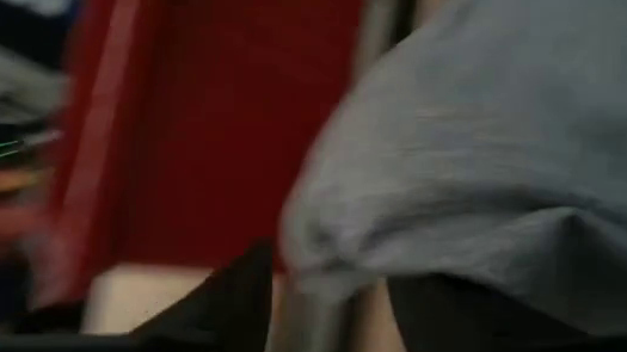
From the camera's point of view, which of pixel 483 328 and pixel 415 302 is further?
pixel 415 302

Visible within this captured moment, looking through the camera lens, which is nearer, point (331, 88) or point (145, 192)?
point (145, 192)

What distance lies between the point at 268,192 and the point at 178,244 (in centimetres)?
8.0

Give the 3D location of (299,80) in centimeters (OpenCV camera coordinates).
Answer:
(-1.2, -8.0, 32.6)

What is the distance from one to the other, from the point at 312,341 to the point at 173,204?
0.673 ft

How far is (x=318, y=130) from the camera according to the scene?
342mm

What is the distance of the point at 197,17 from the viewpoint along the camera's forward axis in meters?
0.265

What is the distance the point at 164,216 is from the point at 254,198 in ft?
0.236

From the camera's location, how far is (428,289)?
7.9 centimetres

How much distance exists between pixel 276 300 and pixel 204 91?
9.57 inches

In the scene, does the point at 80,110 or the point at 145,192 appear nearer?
the point at 145,192

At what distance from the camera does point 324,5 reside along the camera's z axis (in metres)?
0.343

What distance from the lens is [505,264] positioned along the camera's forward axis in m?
0.078

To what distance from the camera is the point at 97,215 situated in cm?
21.8

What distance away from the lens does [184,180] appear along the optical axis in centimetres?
26.4

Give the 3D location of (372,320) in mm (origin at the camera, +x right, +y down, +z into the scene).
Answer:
(51, 127, 337)

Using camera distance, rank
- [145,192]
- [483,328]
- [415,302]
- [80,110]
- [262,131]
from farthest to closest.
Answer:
[80,110], [262,131], [145,192], [415,302], [483,328]

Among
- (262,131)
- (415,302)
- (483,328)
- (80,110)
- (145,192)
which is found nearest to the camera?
(483,328)

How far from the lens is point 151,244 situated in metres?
0.253

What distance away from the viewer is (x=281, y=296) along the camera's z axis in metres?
0.411

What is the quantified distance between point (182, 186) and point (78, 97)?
382mm

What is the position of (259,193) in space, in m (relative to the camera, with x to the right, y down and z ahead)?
(-0.043, 0.014, 0.306)

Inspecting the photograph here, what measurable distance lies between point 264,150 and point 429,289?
0.239 m
